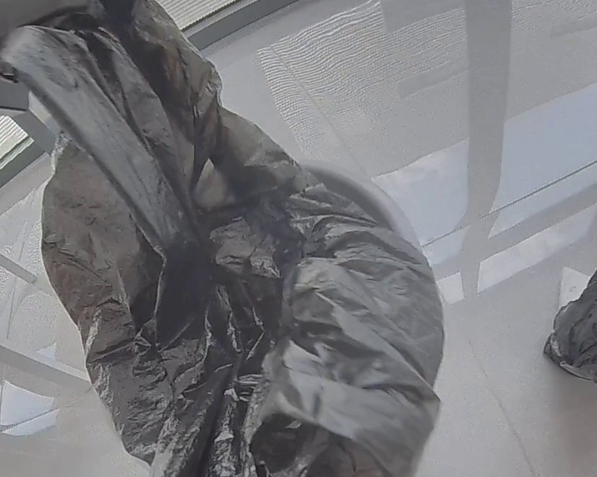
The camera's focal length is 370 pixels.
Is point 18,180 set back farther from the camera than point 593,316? yep
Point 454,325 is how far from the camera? 0.398 meters
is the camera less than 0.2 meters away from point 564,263 nope
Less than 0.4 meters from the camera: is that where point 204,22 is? nope
